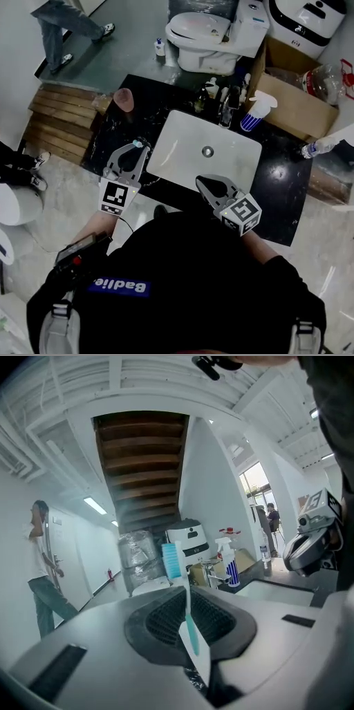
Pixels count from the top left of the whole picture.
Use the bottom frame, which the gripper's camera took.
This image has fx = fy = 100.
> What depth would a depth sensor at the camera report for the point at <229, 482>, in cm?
99 centimetres.
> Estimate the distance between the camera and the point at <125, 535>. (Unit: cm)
133 centimetres.
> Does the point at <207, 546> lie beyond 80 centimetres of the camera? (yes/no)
Yes.
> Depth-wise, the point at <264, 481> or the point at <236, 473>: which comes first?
The point at <236, 473>.
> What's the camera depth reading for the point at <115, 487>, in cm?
155 centimetres.
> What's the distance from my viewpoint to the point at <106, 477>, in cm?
133 centimetres.
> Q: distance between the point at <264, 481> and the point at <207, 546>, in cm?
606 centimetres.
